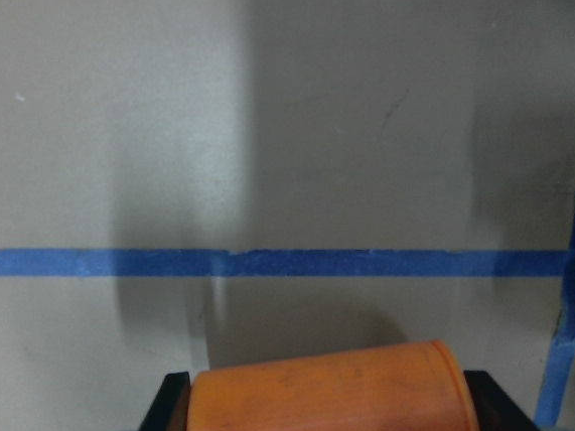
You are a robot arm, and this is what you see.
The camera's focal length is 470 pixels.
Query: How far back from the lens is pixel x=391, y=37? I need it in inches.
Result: ~5.5 inches.
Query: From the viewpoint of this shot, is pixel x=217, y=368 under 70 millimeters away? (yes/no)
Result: No.
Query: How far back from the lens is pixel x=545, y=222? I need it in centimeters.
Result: ~15.8 centimeters.
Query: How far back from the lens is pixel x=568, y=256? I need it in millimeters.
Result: ~162 millimeters.
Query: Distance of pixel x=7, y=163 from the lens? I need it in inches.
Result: ~5.7 inches.
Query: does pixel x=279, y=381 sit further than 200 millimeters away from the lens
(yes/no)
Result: No.
